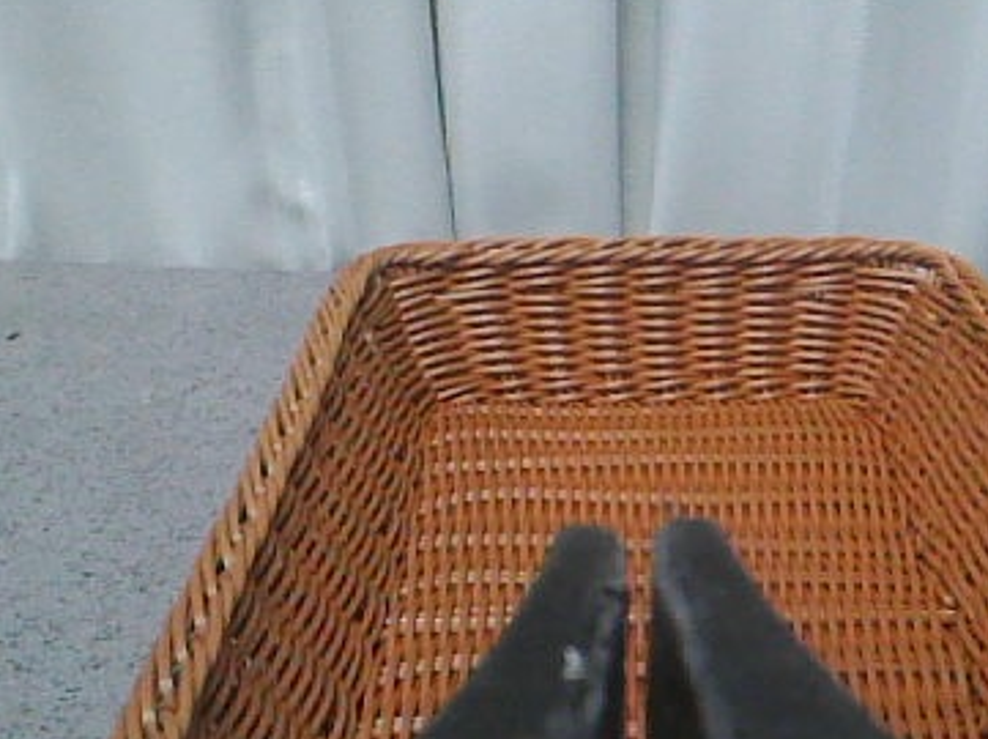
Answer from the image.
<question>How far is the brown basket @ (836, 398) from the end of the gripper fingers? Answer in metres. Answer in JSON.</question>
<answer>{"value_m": 0.419}</answer>
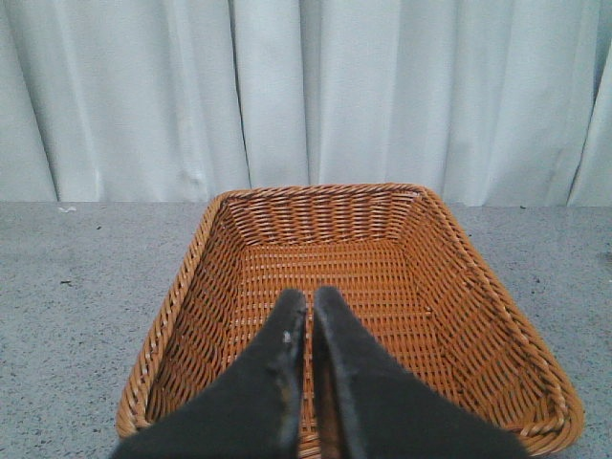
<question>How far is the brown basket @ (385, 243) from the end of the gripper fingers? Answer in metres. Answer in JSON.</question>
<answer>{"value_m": 0.408}</answer>
